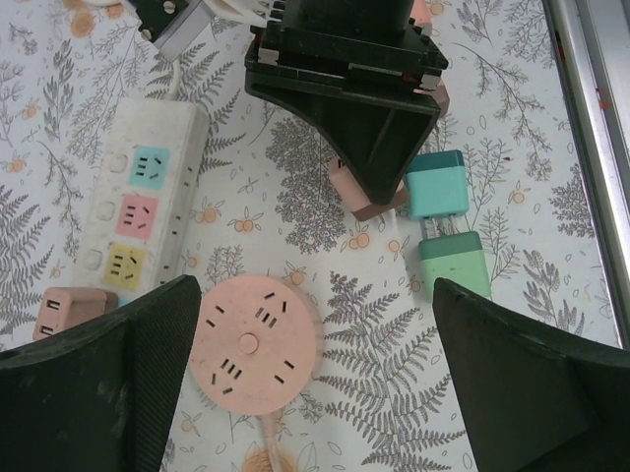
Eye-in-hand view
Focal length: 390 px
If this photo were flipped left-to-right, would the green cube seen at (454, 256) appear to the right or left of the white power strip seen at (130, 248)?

left

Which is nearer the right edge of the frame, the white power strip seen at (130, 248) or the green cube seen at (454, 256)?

the green cube

